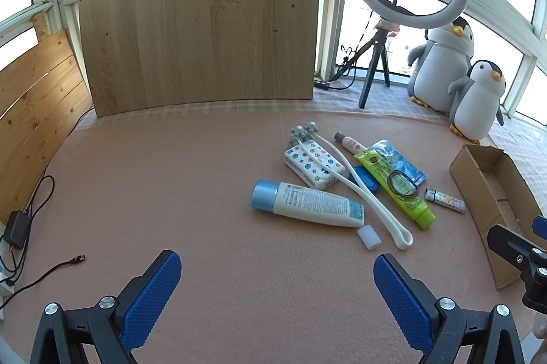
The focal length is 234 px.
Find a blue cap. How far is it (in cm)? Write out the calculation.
Pixel: (265, 196)
Edge pixels: (260, 209), (267, 180)
Span in pixels = sqrt((267 - 260)^2 + (209 - 180)^2) = 30 px
Physical span: about 3.7 cm
Distance from the camera = focal length * physical span / span in pixels = 234 * 3.7 / 30 = 28.9 cm
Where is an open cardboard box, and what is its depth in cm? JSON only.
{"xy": [477, 183], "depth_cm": 28.1}
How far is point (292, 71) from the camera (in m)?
0.446
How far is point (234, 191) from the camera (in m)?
0.321
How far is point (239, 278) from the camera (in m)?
0.243
